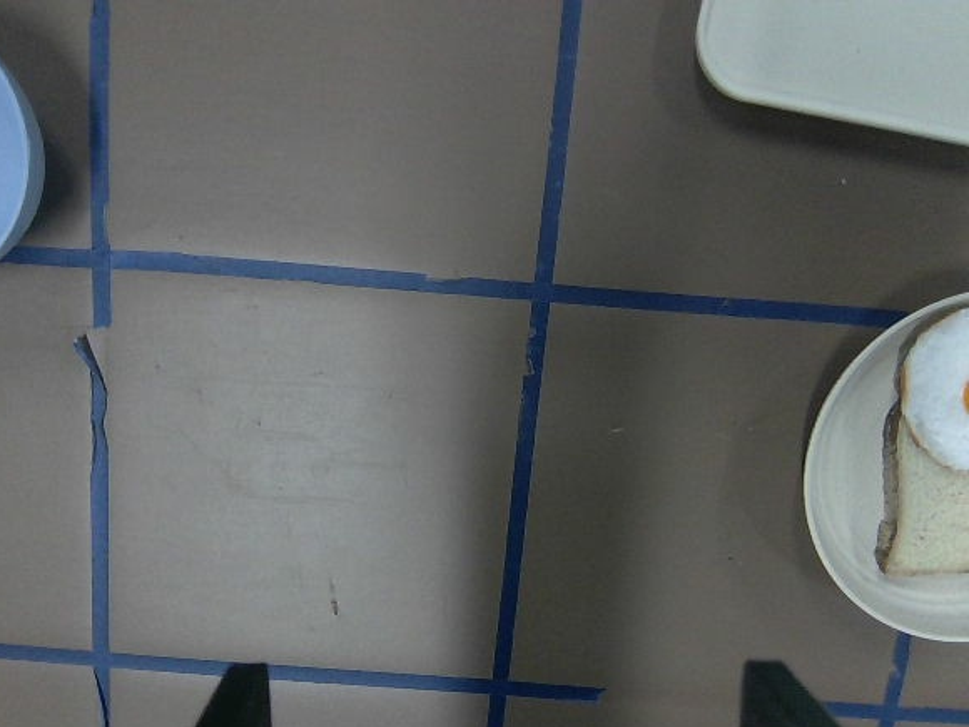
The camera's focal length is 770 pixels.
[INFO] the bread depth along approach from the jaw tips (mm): 272
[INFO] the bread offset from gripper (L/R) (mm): right by 257
